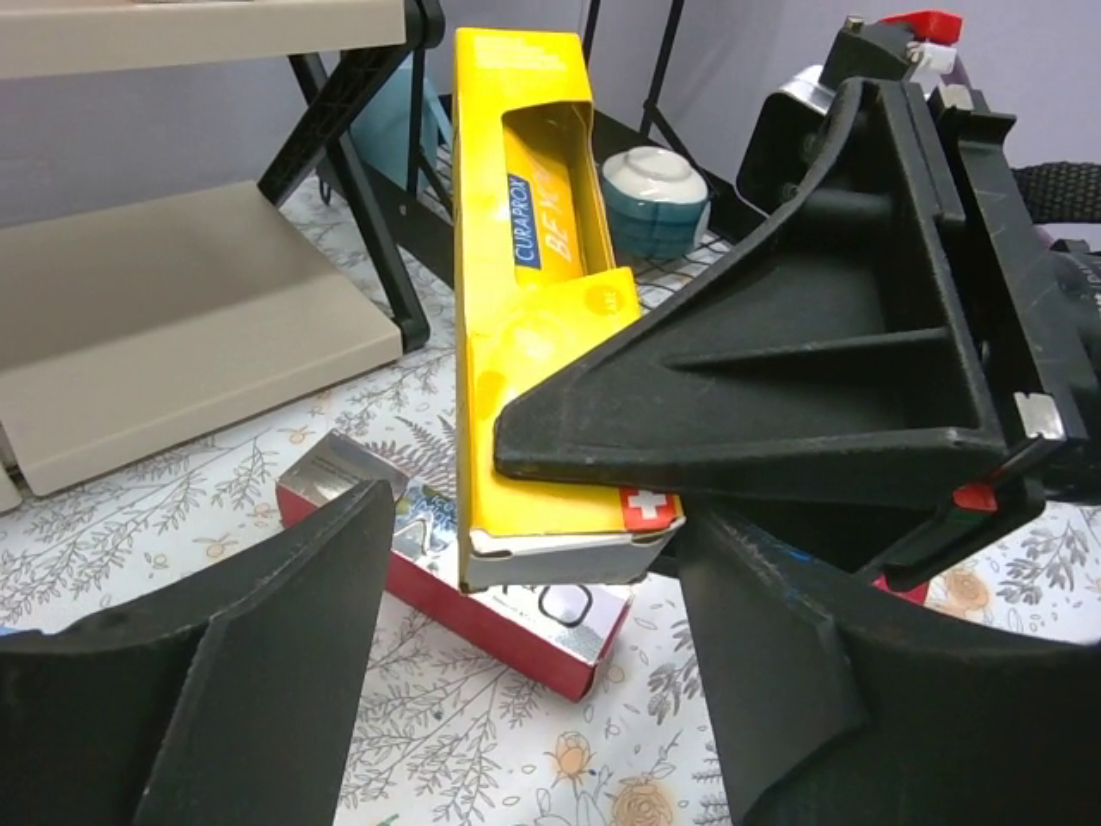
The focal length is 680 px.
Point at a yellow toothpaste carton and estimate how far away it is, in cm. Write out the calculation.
Position in the image: (541, 284)
Edge pixels: (457, 310), (639, 307)
Size in pixels = √((639 - 457)² + (310 - 307)²) = 182 px
Physical size ≈ 3.8 cm
Distance from the camera = focal length · physical size / size in pixels = 680 · 3.8 / 182 = 14.2 cm
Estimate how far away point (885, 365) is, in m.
0.119
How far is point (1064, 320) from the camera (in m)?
0.119
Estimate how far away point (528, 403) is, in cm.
12.1
